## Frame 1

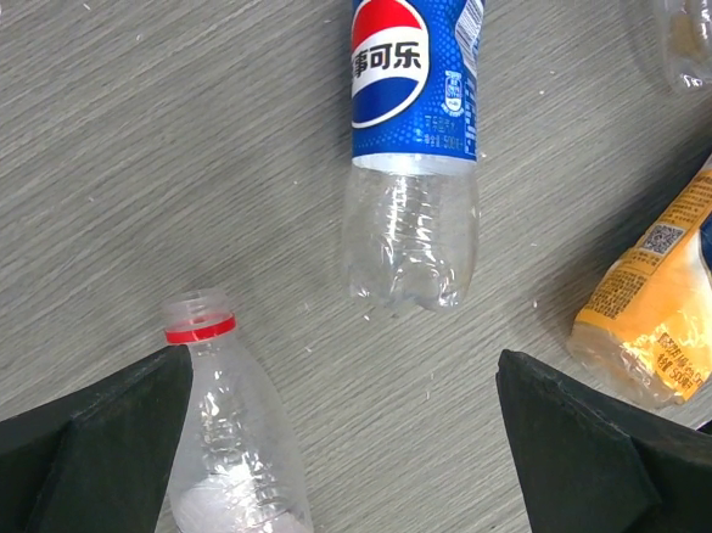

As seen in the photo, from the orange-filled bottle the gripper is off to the left.
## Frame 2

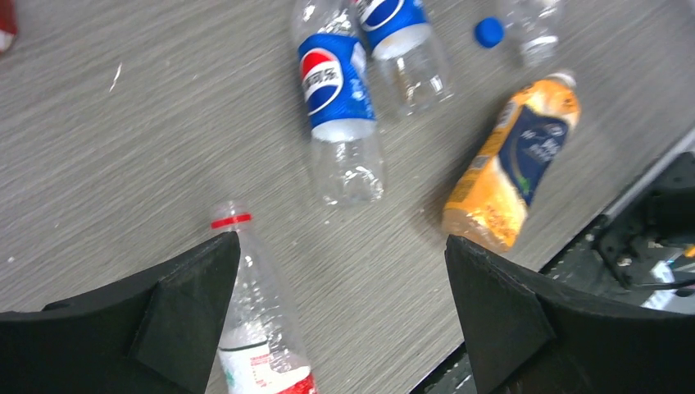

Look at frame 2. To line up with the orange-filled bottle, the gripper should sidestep right.
